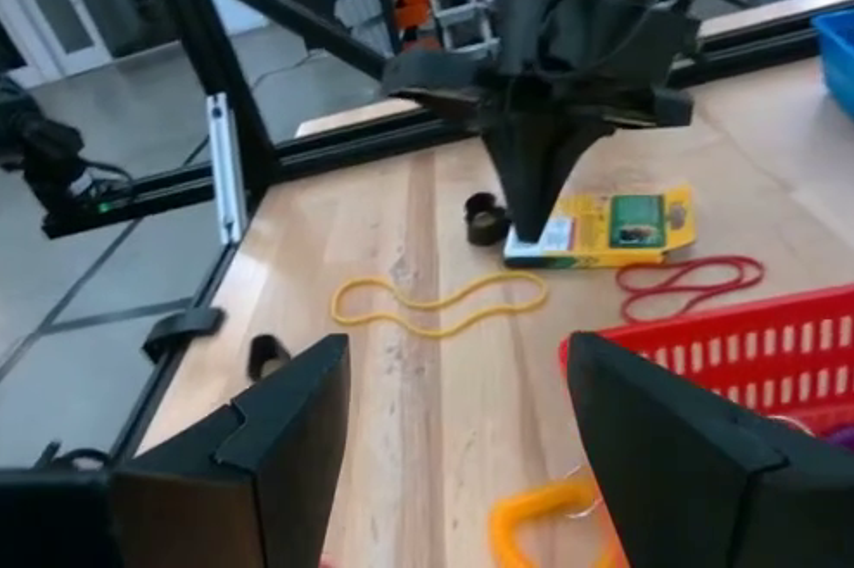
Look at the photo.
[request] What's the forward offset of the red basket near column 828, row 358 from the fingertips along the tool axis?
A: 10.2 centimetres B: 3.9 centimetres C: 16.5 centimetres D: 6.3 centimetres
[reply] A
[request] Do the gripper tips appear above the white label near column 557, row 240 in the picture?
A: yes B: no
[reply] B
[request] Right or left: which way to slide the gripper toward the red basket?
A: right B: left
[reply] A
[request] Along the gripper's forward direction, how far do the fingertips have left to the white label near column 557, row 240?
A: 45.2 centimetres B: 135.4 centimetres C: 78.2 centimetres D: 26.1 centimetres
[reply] D
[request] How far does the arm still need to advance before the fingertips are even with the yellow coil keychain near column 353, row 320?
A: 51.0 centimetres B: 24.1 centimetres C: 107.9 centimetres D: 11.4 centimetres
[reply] B
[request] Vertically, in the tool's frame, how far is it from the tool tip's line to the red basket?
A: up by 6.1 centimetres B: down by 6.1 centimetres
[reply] B
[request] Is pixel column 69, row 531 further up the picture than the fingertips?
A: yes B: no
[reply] B
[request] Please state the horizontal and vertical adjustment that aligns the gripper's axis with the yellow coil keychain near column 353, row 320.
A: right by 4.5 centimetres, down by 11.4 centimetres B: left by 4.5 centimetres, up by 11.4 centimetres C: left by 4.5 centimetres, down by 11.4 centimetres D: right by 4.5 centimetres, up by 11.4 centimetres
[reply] C
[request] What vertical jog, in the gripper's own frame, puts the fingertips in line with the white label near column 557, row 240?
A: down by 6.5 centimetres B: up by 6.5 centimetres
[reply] A
